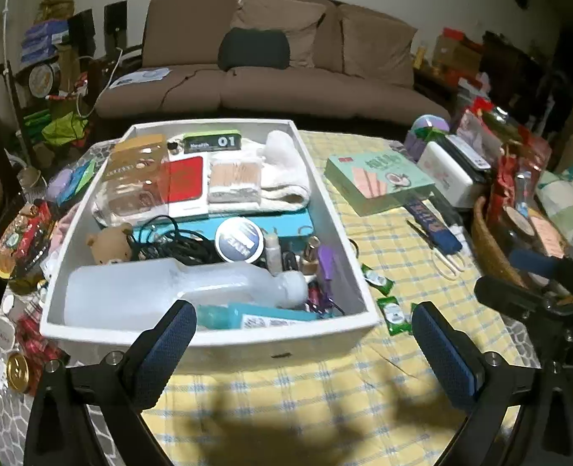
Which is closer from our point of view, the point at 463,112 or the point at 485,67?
the point at 463,112

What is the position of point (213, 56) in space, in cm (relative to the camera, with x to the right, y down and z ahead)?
(-43.7, -100.2, 118.7)

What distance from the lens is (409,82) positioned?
1.37 meters

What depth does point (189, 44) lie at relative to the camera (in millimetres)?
1128

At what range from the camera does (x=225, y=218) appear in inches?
13.17

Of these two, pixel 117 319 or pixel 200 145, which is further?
pixel 200 145

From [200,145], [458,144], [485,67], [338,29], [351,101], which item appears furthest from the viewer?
[485,67]

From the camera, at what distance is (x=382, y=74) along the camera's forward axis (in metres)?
1.33

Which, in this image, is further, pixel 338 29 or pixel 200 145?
pixel 338 29

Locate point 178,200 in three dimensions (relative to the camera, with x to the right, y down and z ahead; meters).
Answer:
(-0.145, -0.043, 0.323)

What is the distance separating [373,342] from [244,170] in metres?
0.28

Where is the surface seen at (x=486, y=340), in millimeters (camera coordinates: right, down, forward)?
(304, 169, 284)

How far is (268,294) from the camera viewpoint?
0.24 m

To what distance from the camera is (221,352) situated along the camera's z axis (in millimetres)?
190

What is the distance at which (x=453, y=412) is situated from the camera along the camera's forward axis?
0.21m

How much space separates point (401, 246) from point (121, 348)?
0.41 meters

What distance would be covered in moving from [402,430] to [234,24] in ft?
5.48

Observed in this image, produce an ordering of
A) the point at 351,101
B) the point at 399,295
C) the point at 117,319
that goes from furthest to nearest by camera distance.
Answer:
1. the point at 351,101
2. the point at 399,295
3. the point at 117,319

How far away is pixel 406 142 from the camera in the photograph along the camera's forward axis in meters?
0.67

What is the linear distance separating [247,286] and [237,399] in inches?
4.92

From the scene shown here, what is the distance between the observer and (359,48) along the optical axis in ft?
4.11

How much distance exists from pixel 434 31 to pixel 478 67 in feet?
1.63

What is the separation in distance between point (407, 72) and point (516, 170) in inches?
53.86
